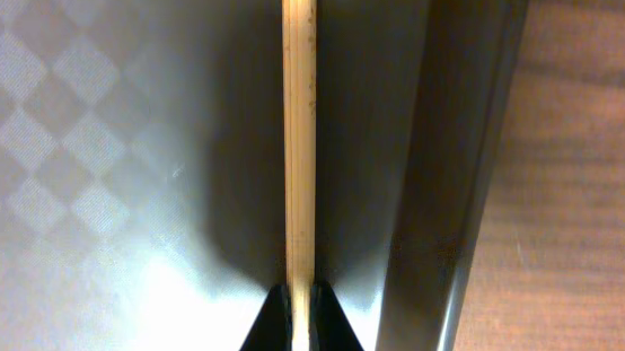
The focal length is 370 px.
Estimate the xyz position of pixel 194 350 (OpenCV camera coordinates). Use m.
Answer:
(-0.035, 0.053, 0.107)

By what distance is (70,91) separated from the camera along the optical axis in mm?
86

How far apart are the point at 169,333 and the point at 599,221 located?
0.122 metres

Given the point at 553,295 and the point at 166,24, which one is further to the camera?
the point at 553,295

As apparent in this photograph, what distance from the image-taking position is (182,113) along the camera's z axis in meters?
0.088

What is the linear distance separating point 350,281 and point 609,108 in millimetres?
76

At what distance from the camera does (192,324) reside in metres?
0.104

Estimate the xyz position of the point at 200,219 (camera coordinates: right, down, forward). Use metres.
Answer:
(-0.030, 0.012, 0.096)

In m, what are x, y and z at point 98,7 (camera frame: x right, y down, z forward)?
(-0.049, -0.039, 0.081)

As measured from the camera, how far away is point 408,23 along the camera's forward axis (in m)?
0.083

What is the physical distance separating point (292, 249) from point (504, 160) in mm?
58

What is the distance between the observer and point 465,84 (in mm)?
87

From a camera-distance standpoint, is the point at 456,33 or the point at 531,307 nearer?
the point at 456,33

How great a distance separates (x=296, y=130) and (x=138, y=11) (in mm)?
45

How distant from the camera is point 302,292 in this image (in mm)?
98

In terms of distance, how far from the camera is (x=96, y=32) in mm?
83

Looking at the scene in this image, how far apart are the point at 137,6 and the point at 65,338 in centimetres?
9.8

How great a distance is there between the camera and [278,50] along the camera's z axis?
3.32 inches

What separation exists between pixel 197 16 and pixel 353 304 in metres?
0.084

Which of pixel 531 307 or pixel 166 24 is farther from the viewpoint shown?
pixel 531 307

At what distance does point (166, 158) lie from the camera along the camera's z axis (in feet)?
0.298
